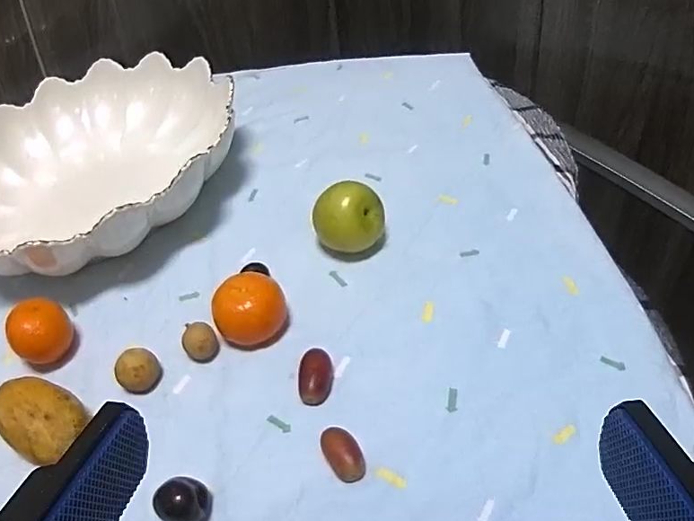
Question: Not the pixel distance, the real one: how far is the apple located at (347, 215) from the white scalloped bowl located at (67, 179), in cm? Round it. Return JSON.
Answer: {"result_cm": 29}

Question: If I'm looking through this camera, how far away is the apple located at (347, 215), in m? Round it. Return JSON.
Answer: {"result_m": 0.36}

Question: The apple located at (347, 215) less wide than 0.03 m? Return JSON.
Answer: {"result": false}

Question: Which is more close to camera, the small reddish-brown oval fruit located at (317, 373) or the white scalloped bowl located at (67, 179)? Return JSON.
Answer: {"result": "small reddish-brown oval fruit"}

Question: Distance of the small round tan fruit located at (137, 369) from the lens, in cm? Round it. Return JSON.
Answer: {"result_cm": 29}

